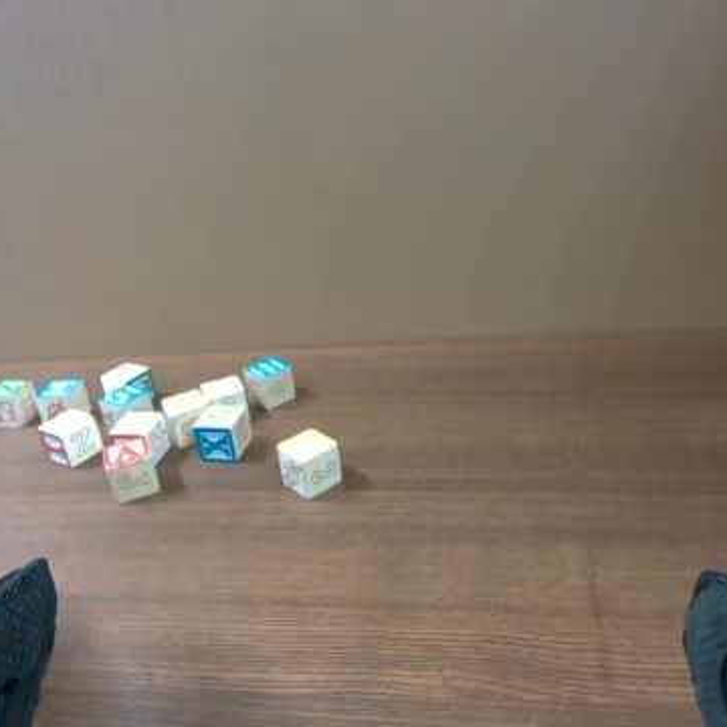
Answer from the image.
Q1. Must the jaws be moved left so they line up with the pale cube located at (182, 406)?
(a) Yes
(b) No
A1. a

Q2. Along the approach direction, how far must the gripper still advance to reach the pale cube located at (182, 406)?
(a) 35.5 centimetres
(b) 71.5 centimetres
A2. a

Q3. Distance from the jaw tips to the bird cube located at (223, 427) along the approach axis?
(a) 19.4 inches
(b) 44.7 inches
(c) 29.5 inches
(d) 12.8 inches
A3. d

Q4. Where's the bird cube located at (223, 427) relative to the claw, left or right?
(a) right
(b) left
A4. b

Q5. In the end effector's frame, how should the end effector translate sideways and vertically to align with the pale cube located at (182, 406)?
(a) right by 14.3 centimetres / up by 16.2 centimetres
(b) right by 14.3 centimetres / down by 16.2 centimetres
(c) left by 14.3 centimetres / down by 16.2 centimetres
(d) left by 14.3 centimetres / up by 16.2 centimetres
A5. c

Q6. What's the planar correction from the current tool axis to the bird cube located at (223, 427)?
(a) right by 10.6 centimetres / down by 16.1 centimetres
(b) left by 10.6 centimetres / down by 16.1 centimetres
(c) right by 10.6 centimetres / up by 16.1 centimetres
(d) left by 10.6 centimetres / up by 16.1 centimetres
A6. b

